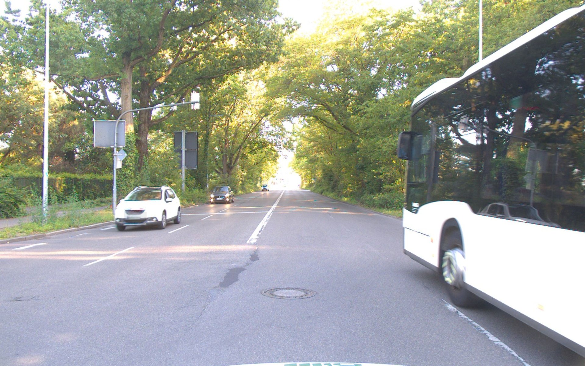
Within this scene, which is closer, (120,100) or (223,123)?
(120,100)

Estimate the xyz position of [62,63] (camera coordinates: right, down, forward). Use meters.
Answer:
(-9.95, -4.69, 20.81)

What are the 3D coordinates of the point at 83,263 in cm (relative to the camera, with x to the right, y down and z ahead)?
(-435, 162, 1001)

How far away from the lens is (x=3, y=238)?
15115 mm

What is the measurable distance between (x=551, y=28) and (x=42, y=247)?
1266cm

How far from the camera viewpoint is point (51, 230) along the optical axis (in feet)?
57.8

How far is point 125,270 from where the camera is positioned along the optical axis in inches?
345

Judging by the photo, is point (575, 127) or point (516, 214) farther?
point (575, 127)

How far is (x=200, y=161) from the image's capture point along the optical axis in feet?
157

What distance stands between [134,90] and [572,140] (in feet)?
93.0

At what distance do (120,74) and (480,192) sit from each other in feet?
79.9

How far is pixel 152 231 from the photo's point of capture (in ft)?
56.1

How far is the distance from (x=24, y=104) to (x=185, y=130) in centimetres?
1362

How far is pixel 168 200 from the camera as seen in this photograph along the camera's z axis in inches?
746

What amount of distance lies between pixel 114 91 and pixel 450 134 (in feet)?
113

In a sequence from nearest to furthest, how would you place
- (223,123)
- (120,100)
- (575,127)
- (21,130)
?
(575,127) → (120,100) → (21,130) → (223,123)

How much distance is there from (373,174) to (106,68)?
19.1 m

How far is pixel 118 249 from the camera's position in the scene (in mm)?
12216

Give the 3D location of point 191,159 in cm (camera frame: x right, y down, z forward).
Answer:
(-899, -167, 4171)

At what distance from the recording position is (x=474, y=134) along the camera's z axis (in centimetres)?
593

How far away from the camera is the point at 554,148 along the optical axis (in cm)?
841

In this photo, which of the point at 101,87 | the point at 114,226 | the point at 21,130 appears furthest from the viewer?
the point at 21,130

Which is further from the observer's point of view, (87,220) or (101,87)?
(101,87)
